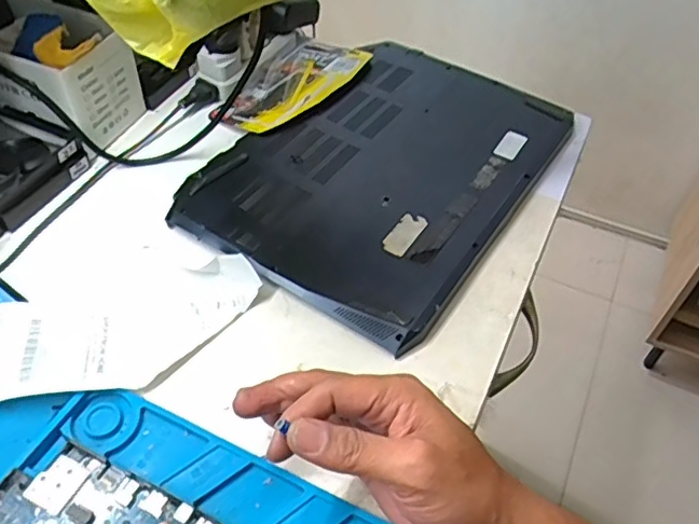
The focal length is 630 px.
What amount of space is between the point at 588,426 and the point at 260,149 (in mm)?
950

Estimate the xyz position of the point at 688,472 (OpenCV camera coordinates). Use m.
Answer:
(0.632, 0.393, 1.171)

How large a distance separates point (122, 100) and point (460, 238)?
0.361m

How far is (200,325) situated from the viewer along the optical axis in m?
0.481

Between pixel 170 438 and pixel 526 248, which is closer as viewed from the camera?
pixel 170 438

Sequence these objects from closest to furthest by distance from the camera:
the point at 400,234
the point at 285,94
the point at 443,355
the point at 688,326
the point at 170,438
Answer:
the point at 170,438 < the point at 443,355 < the point at 400,234 < the point at 285,94 < the point at 688,326

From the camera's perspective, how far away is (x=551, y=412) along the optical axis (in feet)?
4.100

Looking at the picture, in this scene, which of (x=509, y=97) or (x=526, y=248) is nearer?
(x=526, y=248)

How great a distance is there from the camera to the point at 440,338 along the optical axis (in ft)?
1.560

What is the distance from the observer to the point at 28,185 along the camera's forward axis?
54.1 centimetres

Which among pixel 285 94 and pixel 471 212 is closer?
pixel 471 212

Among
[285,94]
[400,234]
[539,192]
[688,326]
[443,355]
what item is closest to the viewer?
[443,355]

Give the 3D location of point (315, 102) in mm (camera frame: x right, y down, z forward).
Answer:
(-35, -163, 646)

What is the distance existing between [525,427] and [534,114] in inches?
29.10

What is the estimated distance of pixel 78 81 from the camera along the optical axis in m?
0.560

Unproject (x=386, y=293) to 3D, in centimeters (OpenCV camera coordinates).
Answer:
(2.8, 2.4, 48.0)

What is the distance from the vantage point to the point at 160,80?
2.201 feet

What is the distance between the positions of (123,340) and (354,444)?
0.219m

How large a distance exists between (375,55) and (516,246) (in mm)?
314

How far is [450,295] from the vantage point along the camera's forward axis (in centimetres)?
49.1

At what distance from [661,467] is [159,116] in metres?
1.088

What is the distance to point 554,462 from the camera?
1.185 meters

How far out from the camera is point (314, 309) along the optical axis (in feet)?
1.596
